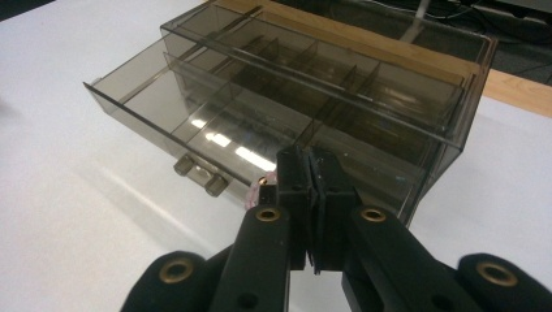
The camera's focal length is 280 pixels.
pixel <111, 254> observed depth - 22 cm
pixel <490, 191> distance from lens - 25 cm
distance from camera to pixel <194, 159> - 17 cm
